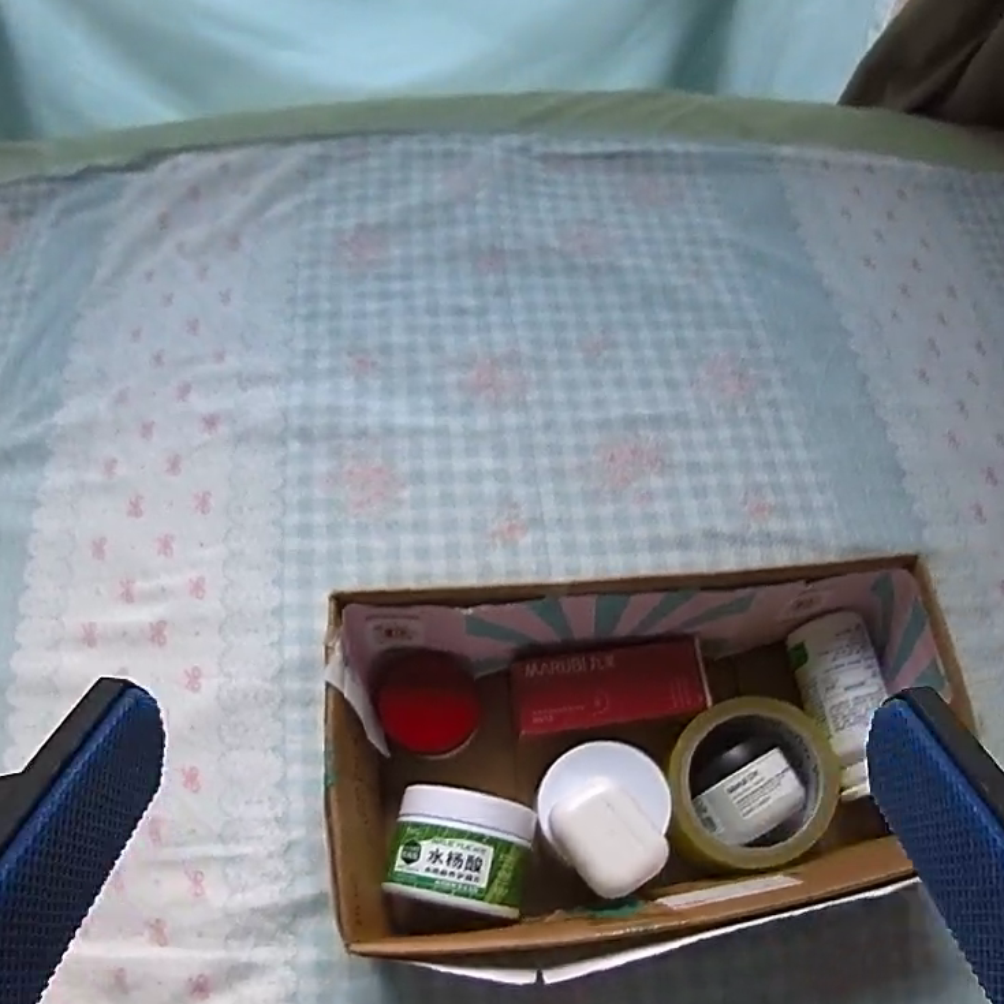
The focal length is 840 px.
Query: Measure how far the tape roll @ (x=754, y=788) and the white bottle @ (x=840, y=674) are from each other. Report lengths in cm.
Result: 8.7cm.
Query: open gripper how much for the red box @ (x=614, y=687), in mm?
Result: 46mm.
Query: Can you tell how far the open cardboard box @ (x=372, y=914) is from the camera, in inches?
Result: 13.6in.
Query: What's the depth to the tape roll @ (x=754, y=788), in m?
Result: 0.397m.
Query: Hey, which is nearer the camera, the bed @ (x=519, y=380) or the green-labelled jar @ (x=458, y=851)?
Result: The green-labelled jar.
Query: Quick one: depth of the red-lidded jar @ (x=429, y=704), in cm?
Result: 42.8cm.
